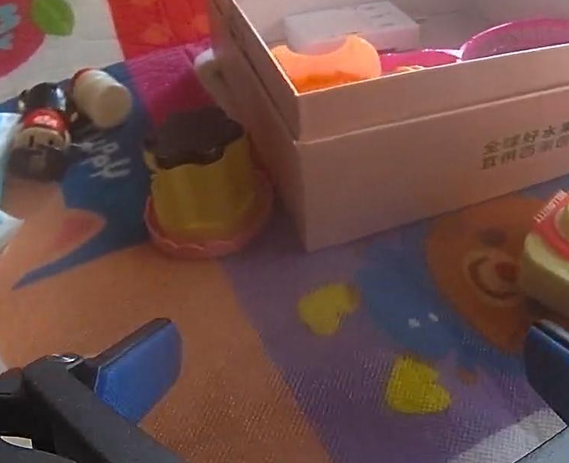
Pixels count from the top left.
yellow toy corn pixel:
yellow toy corn not found
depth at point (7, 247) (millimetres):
244
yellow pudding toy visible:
true
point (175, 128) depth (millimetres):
224
